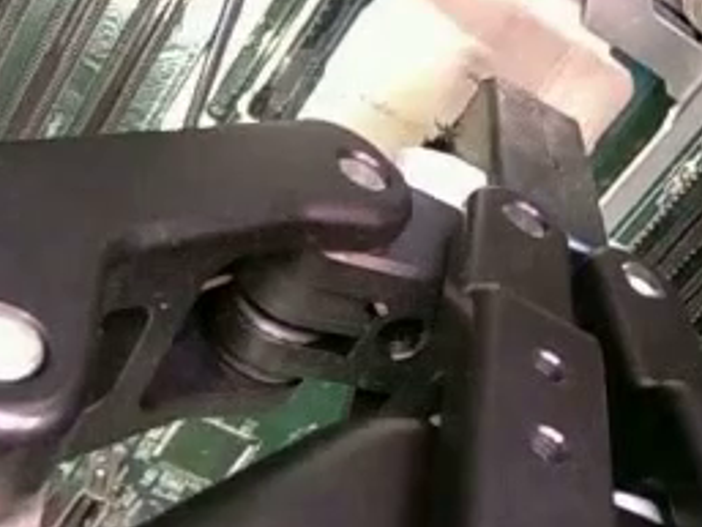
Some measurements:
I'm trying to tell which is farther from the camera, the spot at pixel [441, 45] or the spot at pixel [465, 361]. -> spot at pixel [441, 45]
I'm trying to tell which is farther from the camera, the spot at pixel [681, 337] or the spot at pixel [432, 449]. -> spot at pixel [681, 337]
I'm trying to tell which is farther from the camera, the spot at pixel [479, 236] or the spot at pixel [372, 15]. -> spot at pixel [372, 15]
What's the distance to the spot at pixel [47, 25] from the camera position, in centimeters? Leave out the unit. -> 16.7
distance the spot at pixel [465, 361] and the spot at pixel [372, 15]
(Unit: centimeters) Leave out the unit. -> 8.4
